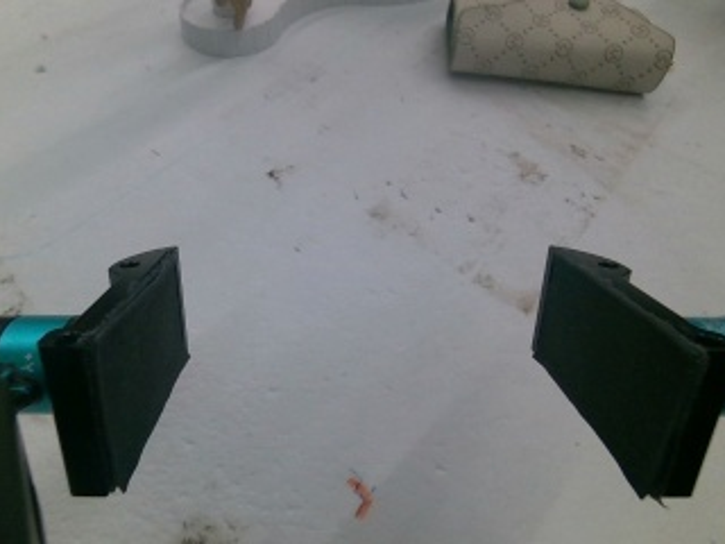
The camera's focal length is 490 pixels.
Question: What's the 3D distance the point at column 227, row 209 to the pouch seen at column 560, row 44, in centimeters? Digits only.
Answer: 18.7

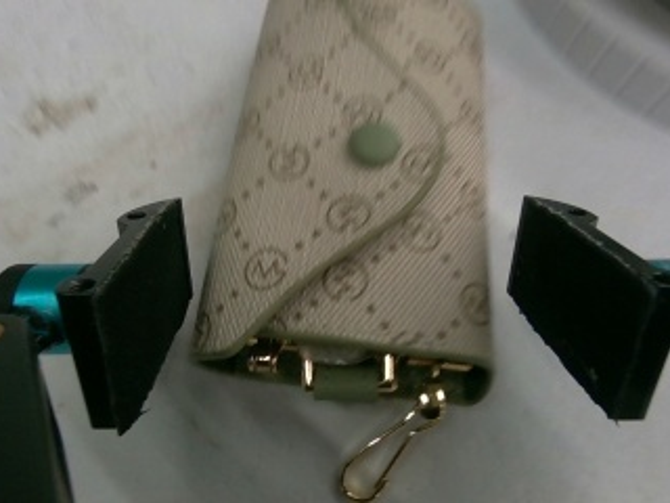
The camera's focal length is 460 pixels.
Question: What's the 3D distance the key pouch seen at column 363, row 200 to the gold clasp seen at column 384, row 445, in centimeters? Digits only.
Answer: 5.2

